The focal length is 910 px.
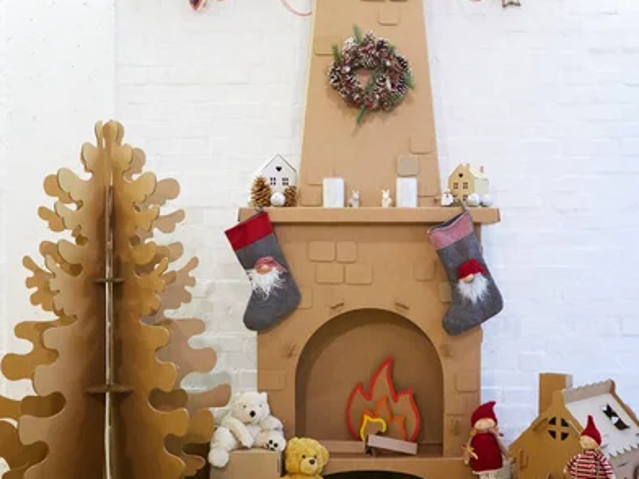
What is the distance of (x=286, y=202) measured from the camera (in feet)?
12.1

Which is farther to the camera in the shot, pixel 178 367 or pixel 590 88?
pixel 590 88

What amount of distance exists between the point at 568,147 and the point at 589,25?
1.75 ft

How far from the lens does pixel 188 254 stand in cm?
394

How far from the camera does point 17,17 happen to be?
3.93 m

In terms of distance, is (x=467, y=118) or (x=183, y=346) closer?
(x=183, y=346)

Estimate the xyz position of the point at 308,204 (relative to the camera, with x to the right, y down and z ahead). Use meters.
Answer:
(-0.04, -0.14, 3.72)

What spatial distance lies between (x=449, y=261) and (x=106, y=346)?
4.44ft

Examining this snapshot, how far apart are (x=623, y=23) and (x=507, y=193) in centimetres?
88

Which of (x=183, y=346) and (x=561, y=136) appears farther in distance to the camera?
(x=561, y=136)

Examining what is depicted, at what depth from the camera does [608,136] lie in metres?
4.01

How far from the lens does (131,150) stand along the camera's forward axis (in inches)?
125

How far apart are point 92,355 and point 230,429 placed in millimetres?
667

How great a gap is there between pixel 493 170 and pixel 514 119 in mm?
239

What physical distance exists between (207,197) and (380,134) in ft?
2.62

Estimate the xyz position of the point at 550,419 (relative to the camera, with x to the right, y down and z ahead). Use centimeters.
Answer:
(85, 66, 336)

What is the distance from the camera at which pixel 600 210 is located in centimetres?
400

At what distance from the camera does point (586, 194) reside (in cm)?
400

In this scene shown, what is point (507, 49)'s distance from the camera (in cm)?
400

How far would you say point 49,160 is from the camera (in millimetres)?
3925

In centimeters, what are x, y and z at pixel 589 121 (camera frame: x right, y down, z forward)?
(117, -51, 401)
